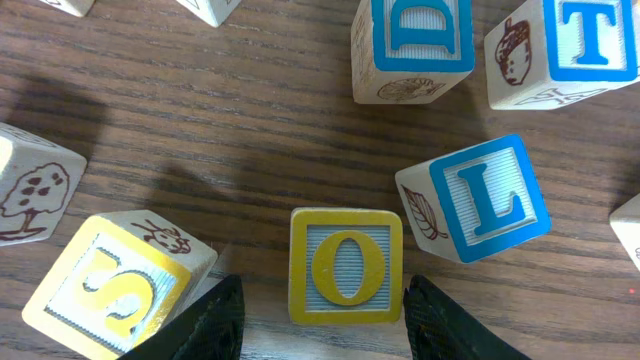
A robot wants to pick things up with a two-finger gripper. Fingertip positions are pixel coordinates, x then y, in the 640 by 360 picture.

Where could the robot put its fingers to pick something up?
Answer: [[322, 179], [332, 331]]

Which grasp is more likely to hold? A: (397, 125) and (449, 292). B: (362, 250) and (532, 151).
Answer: A

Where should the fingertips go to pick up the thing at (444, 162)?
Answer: [[415, 124], [457, 285]]

